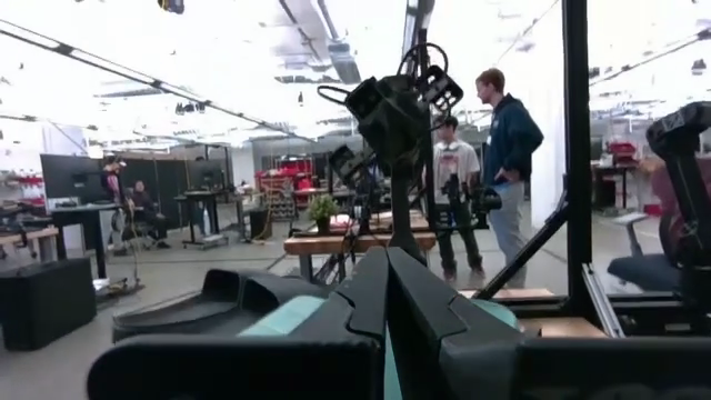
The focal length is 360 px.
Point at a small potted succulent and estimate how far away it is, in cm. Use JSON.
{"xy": [322, 207], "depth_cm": 214.2}
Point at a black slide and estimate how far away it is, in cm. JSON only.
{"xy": [240, 295], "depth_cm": 42.3}
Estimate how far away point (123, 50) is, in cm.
467.7
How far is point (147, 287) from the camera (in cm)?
400.5
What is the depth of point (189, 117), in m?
5.403
